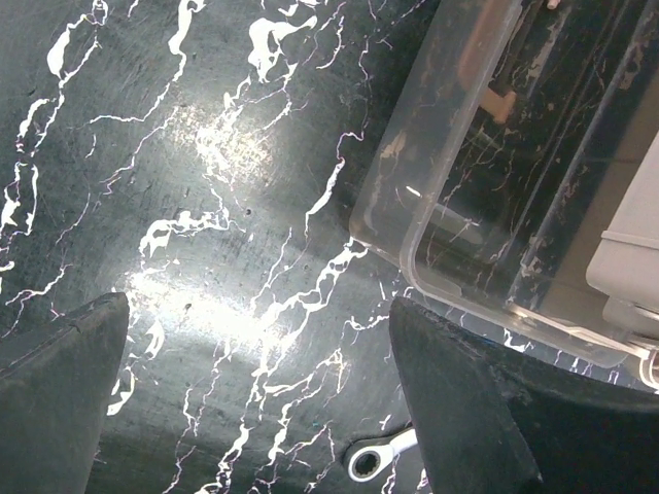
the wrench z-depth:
16 in
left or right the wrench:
right
